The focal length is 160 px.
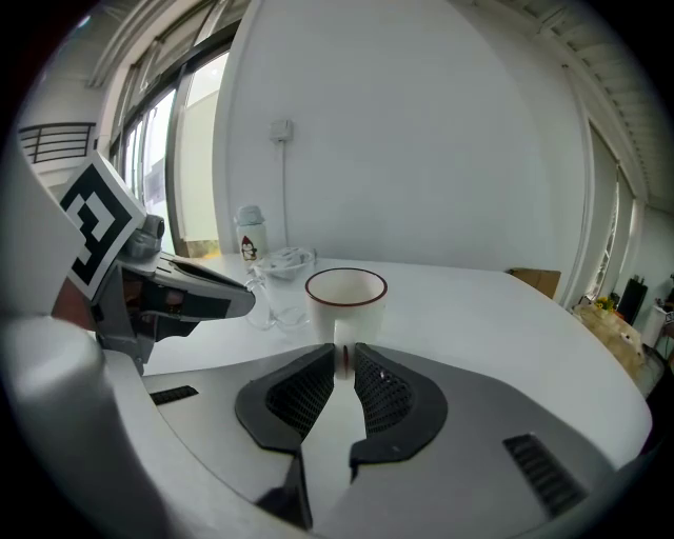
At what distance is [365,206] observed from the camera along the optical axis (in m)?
0.563

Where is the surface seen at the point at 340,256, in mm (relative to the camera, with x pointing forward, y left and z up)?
(644, 4, 48)

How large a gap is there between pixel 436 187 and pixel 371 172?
250 millimetres

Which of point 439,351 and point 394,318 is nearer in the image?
point 439,351

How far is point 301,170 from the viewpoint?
54.2 centimetres

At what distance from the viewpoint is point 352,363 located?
10.5 cm

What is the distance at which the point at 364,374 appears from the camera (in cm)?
9.2

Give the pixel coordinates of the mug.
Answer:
(344, 297)

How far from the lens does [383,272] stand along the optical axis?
432mm

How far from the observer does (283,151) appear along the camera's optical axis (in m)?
0.521

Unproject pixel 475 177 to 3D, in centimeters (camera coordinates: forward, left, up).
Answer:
(46.1, -52.3, 35.6)

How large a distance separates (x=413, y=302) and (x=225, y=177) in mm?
867

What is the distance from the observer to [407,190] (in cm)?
52.1

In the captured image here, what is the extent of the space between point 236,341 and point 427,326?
0.996 feet

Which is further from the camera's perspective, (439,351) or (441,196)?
(441,196)

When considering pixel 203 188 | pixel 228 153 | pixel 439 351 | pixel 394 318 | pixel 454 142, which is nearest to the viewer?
pixel 439 351

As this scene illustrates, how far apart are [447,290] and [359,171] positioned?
0.481m

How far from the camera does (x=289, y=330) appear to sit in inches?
9.06
